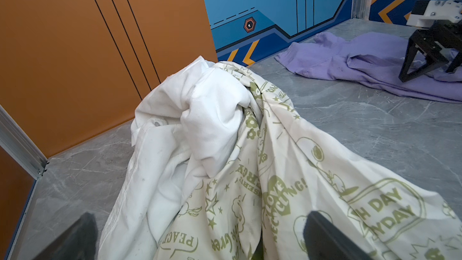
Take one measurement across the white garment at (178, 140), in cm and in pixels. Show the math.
Real span ≈ 26.1 cm
Opposite edges: (98, 253), (227, 73)
Apparent span = sqrt((227 - 98)^2 + (253 - 73)^2) = 221 px
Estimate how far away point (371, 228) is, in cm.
15.7
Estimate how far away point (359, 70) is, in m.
0.530
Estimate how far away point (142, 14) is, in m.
0.574
